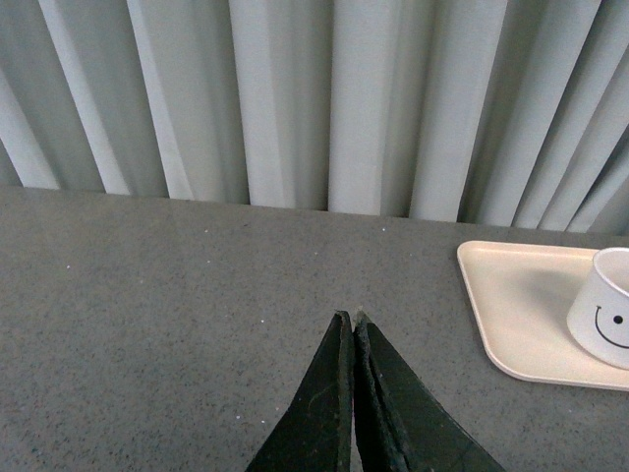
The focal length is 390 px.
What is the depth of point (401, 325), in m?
0.42
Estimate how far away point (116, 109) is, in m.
0.57
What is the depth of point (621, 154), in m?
0.52
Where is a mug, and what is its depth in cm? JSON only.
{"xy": [600, 312], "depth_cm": 37.2}
